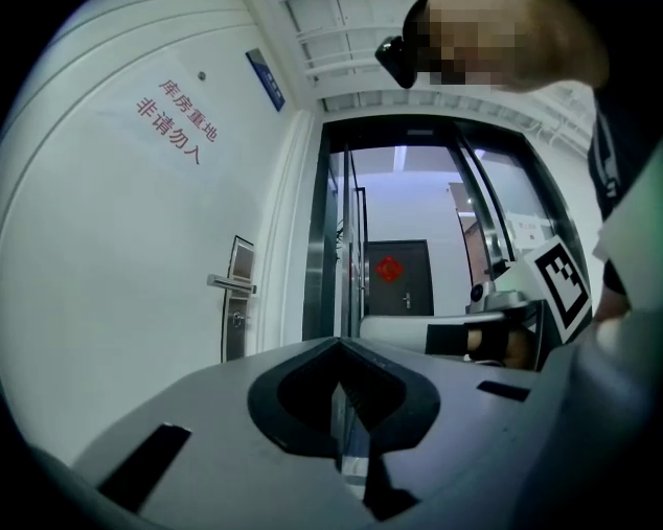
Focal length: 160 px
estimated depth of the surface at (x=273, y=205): 18.5 inches.
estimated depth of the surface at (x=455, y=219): 116.7 inches.
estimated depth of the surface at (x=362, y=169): 139.5 inches.
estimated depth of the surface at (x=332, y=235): 33.3 inches.
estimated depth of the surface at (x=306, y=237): 28.4 inches.
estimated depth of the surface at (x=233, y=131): 11.8 inches.
